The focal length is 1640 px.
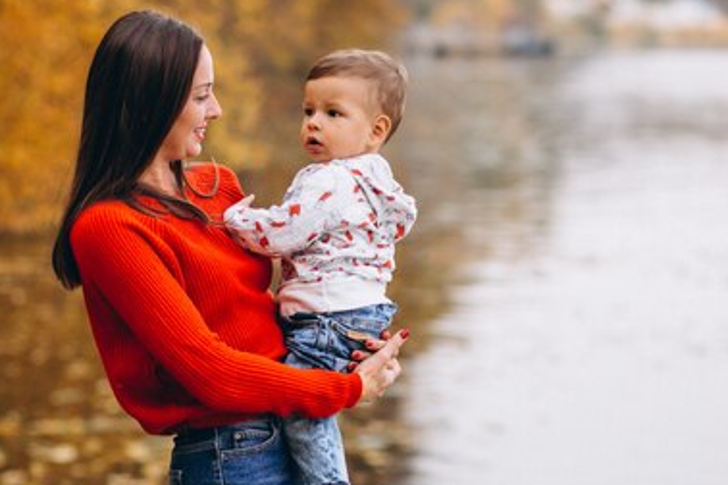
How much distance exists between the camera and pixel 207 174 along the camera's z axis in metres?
3.67

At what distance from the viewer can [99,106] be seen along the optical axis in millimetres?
3372

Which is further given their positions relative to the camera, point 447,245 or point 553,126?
point 553,126

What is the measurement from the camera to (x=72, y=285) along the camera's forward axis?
3.57m

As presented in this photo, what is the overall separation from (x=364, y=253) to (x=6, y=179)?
1336 centimetres

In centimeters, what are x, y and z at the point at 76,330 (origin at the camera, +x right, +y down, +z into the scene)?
(-226, 69, 1290)

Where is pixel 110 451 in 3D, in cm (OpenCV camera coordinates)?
(-143, 118, 931)

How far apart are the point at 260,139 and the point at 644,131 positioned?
466 inches

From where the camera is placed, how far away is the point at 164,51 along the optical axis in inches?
131

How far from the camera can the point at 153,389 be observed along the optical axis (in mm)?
3416

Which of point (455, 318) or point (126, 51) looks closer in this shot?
point (126, 51)

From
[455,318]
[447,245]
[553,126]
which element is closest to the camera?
[455,318]

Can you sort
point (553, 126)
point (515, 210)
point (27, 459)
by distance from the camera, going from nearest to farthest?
point (27, 459) → point (515, 210) → point (553, 126)

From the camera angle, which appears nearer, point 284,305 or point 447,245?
point 284,305

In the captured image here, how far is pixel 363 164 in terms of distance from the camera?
351 cm

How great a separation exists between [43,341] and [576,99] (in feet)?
129

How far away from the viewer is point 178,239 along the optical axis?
3322 millimetres

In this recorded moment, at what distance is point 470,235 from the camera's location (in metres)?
19.0

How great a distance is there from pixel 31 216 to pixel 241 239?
14562 millimetres

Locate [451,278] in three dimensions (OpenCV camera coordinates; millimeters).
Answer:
(848, 345, 15874)

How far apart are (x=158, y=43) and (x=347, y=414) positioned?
7286 millimetres

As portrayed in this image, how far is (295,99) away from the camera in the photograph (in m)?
38.2

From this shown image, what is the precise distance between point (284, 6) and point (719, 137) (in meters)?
10.4
